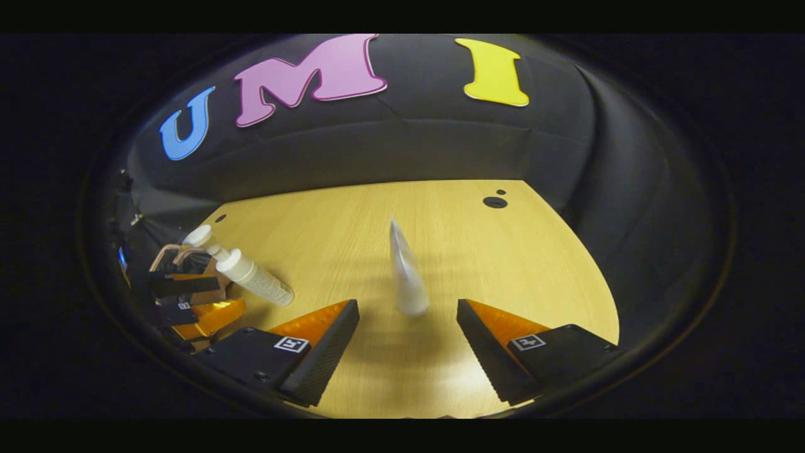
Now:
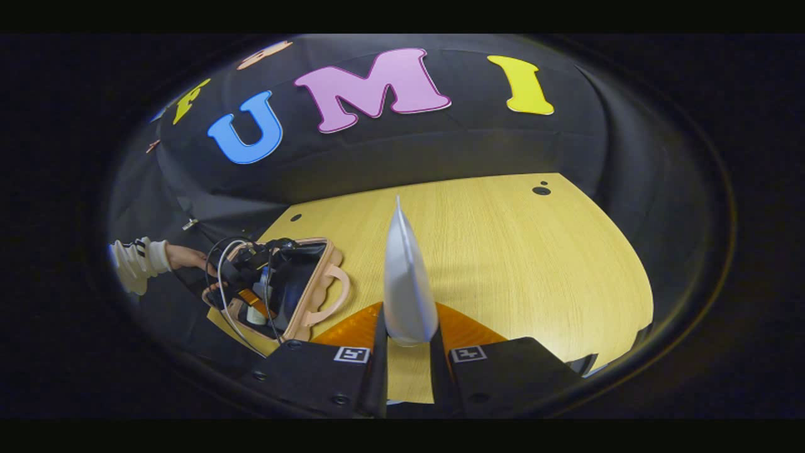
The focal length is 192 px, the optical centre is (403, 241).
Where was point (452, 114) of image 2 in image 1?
[386, 99]
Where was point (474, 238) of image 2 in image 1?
[376, 267]
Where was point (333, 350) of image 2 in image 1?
on the gripper
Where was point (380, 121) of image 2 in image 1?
[298, 111]
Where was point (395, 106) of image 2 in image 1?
[317, 92]
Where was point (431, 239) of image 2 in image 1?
[320, 263]
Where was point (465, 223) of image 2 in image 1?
[371, 243]
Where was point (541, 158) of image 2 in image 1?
[503, 161]
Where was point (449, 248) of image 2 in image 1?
[336, 279]
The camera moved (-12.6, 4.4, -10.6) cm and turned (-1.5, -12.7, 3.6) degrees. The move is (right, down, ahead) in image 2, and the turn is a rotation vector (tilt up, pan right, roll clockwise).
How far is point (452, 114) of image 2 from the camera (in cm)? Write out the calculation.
Same point in image 1: (386, 99)
Lens distortion: too large to triangulate
Estimated depth ≈ 37.5 cm
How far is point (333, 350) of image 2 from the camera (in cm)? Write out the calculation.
Same point in image 1: it moves with the camera, so can't triangulate
Estimated depth ≈ 6.9 cm
